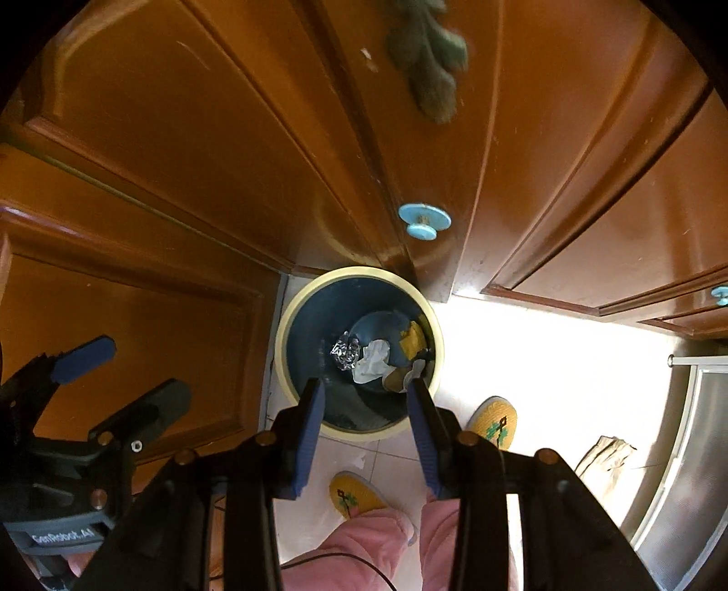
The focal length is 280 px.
Judging by eye, the point at (x=270, y=542) is 0.04 m from the camera.
Judging by eye, the point at (x=252, y=417) is 0.58 m from the camera.
Judging by eye, the point at (x=601, y=332) is 0.47 m from the camera.
Judging by eye, the point at (x=400, y=368) is 0.56 m from the camera.
Judging by eye, the point at (x=455, y=172) is 0.12 m from the camera.
